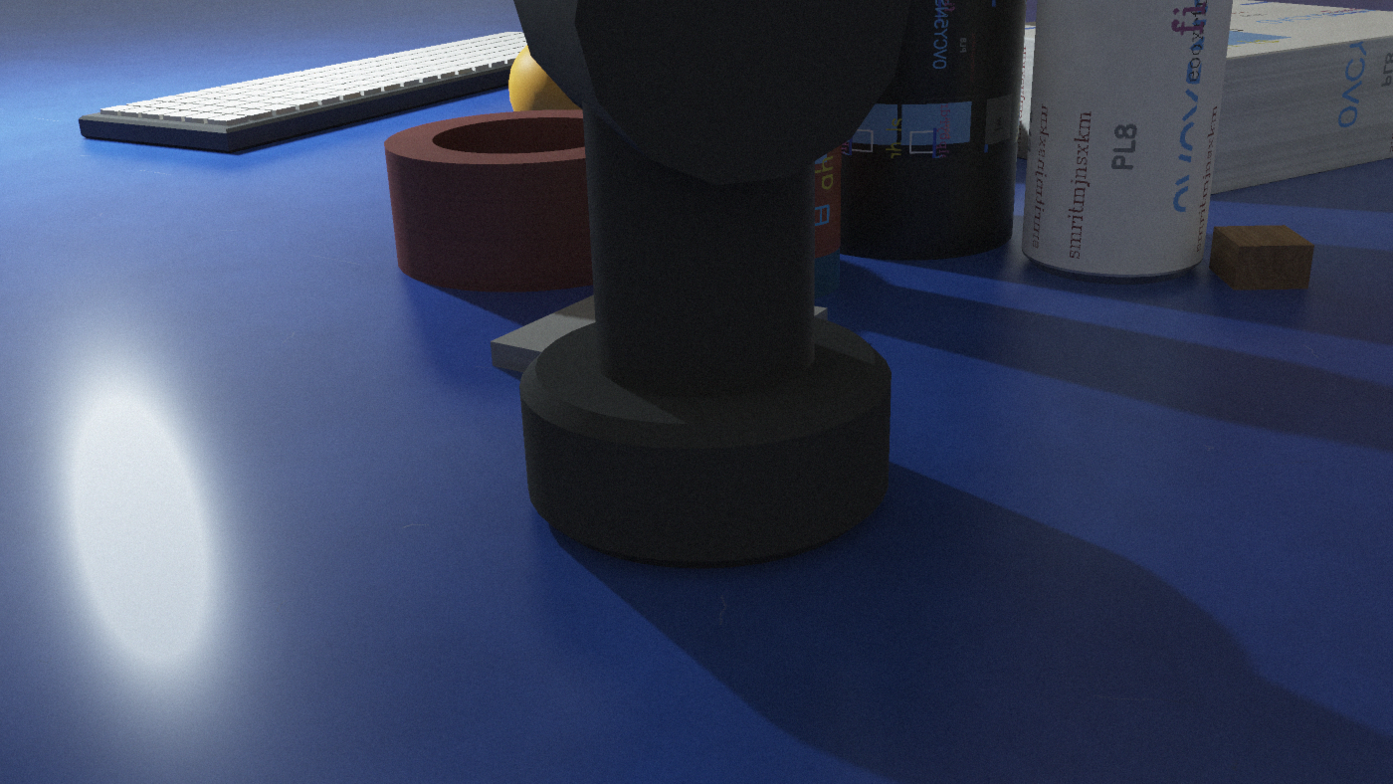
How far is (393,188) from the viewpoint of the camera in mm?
508

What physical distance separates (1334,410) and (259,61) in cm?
99.9

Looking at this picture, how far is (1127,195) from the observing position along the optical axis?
46.3cm

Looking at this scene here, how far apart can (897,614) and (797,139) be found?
100 millimetres

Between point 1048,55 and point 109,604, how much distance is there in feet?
1.15

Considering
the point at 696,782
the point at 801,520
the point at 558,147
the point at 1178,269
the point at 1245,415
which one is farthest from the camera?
the point at 558,147

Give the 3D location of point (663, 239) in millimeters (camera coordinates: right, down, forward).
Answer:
(-7, -33, 283)

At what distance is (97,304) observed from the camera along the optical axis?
49.2cm

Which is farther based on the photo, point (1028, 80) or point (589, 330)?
point (1028, 80)

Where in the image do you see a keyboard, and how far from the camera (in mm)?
(310, 98), 832 mm

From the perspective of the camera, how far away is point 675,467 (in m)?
0.28

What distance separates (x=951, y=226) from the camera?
0.51 metres

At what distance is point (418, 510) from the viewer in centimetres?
32.5

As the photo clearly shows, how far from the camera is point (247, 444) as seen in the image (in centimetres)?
36.6

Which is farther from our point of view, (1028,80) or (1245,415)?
(1028,80)

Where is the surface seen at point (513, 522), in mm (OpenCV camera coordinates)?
(-44, 31, 317)

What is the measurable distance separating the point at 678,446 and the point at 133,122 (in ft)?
2.08

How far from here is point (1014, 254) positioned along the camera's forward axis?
519 millimetres
